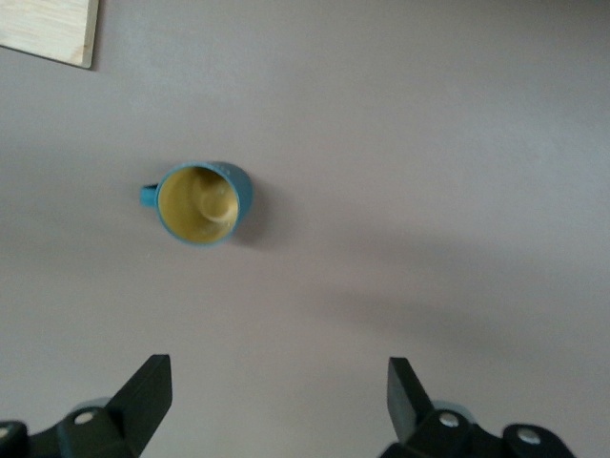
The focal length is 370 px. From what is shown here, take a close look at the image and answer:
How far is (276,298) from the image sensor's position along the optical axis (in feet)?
1.57

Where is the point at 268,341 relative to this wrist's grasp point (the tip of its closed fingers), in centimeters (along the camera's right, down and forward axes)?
(-4.2, 8.9, 33.1)

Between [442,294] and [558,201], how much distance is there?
177mm

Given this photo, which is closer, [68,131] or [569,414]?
[68,131]

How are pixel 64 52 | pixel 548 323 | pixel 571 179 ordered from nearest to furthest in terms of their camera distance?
pixel 64 52
pixel 571 179
pixel 548 323

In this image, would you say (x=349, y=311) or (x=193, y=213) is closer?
(x=193, y=213)

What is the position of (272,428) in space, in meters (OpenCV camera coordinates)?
(-0.051, 0.285, 0.527)

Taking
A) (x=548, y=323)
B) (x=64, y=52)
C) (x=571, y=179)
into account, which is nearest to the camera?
(x=64, y=52)

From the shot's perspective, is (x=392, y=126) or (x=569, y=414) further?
(x=569, y=414)

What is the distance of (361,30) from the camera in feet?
1.33

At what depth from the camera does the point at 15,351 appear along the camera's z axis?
1.668 feet

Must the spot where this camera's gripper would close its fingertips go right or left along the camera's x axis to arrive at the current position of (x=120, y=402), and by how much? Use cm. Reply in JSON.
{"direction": "left", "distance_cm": 4.8}

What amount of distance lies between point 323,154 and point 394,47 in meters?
0.14

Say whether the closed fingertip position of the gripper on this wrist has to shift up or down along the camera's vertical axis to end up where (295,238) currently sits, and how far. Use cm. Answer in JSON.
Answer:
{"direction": "up", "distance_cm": 5.0}

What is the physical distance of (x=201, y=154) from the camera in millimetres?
441

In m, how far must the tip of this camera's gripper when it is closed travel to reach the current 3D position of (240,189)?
0.25

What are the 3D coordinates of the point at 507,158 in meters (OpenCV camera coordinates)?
(0.236, -0.084, 0.432)

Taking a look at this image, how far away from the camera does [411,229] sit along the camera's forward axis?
0.46m

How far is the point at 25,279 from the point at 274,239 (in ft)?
1.10

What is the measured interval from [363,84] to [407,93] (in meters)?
0.05

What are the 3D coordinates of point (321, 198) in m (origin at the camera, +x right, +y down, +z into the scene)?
(0.017, -0.038, 0.449)

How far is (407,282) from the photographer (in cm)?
47.0

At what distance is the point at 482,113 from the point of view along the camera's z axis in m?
0.42

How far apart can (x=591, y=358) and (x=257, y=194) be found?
19.29 inches

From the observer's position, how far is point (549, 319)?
1.563 feet

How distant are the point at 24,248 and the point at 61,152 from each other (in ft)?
0.46

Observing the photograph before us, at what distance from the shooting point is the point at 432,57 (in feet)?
1.34
